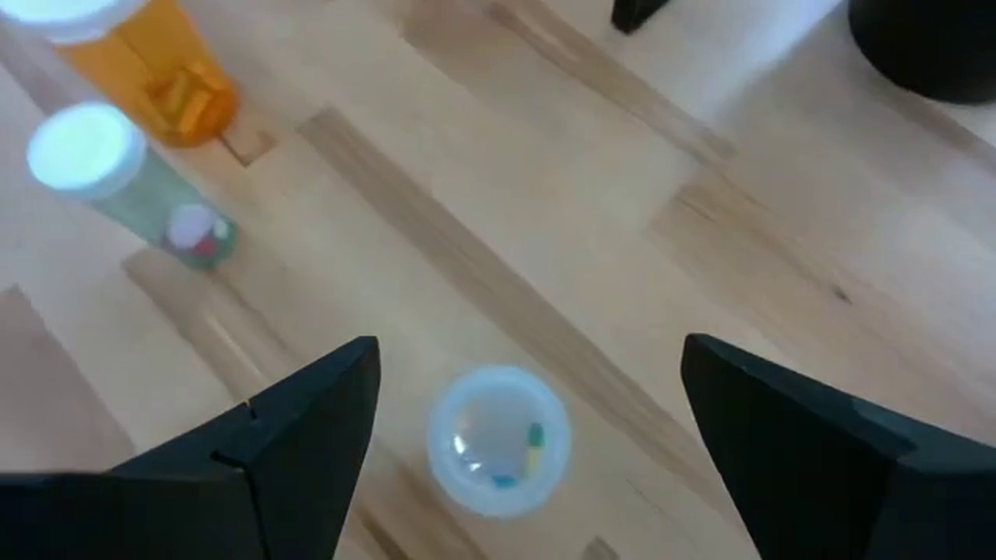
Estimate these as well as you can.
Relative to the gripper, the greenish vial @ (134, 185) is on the left.
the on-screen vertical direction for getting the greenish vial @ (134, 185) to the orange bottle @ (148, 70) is up
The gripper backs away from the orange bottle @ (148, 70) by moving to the right.
